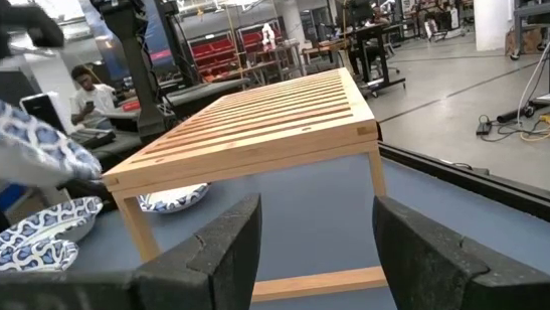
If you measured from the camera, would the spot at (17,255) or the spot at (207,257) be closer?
The spot at (207,257) is in front.

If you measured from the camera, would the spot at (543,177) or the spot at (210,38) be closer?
The spot at (543,177) is in front.

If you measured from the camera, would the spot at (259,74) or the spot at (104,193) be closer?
The spot at (104,193) is in front.

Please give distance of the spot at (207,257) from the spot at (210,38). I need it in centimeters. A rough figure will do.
approx 567 cm

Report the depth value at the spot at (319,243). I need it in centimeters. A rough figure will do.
It's about 41 cm away.

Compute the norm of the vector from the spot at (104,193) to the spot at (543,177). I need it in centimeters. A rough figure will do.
Approximately 260 cm.

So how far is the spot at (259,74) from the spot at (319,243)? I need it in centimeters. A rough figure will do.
Approximately 548 cm.

